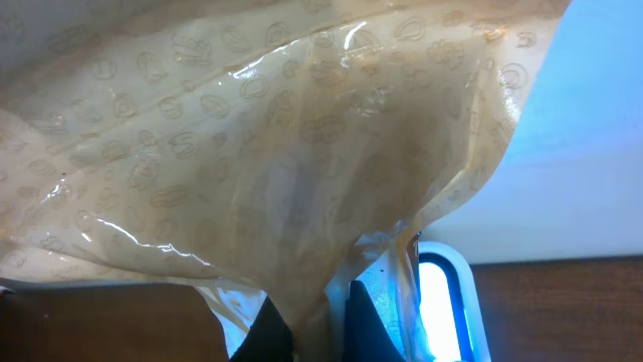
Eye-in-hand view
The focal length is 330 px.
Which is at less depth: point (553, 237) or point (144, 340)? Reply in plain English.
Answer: Looks like point (553, 237).
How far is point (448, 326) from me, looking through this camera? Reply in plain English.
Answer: Estimated at 17.7 cm.
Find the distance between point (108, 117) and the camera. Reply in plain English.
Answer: I'd estimate 23.7 cm.
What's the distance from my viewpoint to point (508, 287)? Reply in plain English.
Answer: I'd estimate 24.7 cm.
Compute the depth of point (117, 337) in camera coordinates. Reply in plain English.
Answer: Somewhere near 40.3 cm.
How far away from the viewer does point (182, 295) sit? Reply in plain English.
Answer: Approximately 39.8 cm.
